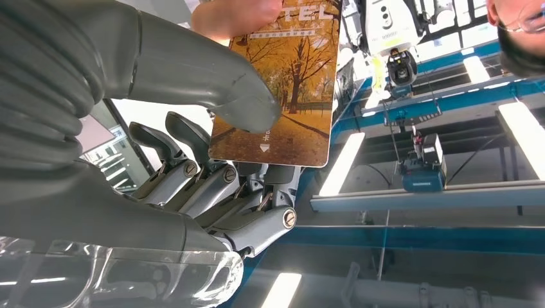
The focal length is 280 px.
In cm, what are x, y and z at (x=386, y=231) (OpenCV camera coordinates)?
(96.4, 62.5, 231.3)

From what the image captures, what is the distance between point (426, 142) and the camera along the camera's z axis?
197.0 cm

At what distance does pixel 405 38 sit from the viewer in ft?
5.477

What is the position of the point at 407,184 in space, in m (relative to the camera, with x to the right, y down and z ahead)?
(1.015, 0.200, 2.056)

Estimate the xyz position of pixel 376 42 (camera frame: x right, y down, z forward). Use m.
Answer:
(0.655, -0.721, 1.712)

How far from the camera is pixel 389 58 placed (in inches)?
72.02

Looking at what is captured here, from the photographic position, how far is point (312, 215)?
2807mm

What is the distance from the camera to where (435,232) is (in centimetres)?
212.2

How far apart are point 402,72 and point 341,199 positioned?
119.5 cm

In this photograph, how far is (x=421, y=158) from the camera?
2014 mm

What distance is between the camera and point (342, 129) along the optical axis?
446.2 cm

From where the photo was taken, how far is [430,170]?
1980 mm

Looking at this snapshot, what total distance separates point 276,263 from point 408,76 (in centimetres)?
180.9

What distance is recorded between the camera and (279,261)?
2.408 meters
